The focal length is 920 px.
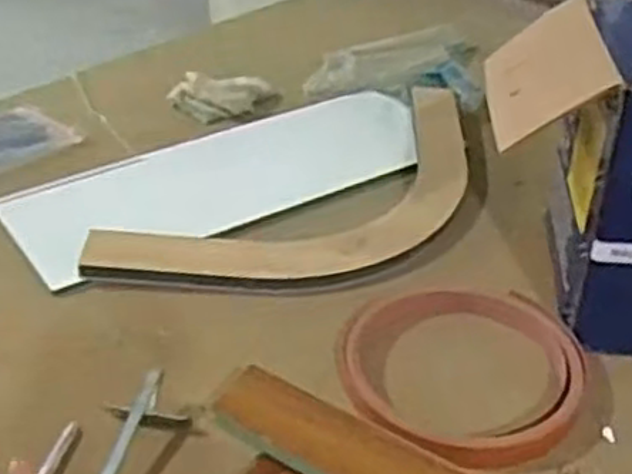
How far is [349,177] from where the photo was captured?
960 millimetres

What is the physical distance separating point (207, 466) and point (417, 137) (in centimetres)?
46.8

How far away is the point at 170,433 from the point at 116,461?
4.8 cm

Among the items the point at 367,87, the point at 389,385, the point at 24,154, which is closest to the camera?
the point at 389,385

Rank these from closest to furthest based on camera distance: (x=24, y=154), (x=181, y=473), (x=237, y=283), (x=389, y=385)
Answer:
(x=181, y=473), (x=389, y=385), (x=237, y=283), (x=24, y=154)

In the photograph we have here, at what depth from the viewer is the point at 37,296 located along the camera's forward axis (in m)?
0.782

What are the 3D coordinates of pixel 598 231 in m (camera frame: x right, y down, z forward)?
(0.216, -0.004, 0.709)

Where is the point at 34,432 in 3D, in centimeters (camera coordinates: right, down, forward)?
(-20.8, 14.4, 68.0)

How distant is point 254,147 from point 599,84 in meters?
0.415

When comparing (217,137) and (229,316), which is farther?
(217,137)

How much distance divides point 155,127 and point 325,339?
1.238 feet

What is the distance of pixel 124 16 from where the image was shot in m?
2.167

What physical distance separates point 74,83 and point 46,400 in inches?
19.47

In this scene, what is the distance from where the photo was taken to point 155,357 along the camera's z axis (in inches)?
29.25

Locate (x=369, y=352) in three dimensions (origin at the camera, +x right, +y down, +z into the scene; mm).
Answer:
(43, 92, 739)

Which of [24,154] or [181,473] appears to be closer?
[181,473]

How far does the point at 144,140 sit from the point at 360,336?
39.8 cm

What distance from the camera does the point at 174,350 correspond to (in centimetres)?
74.9

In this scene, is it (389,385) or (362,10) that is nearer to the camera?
(389,385)

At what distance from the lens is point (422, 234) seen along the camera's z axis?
2.791 feet

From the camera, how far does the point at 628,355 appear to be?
76.7cm

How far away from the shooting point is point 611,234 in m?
0.703

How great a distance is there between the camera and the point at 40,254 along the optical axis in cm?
81.2
